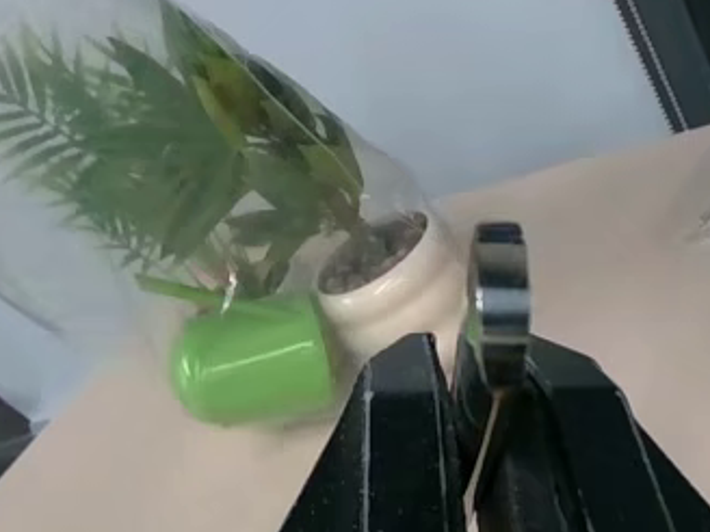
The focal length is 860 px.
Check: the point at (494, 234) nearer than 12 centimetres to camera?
yes
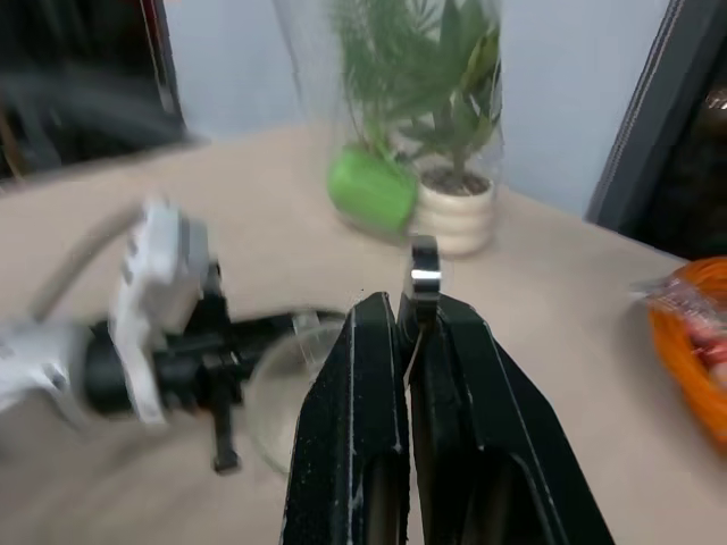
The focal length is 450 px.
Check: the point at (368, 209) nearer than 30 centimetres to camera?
no
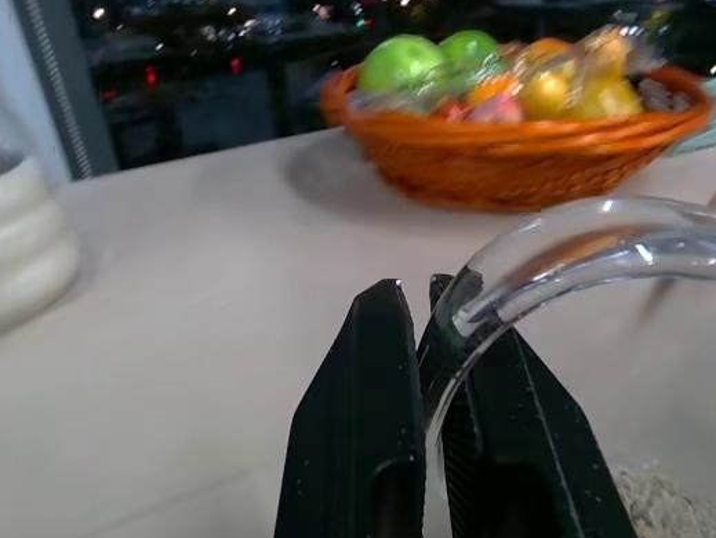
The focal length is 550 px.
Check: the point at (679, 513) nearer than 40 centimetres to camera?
yes
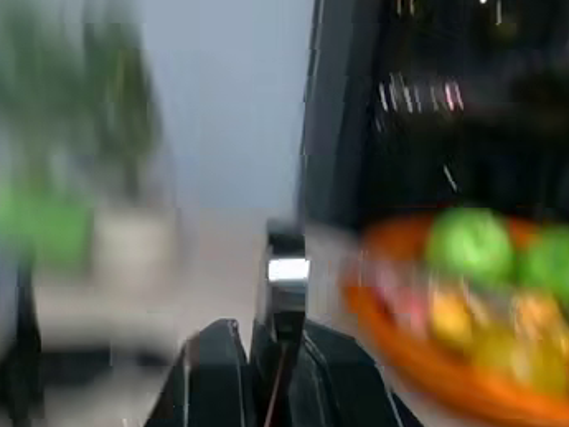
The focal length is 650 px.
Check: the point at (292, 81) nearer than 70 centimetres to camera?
no
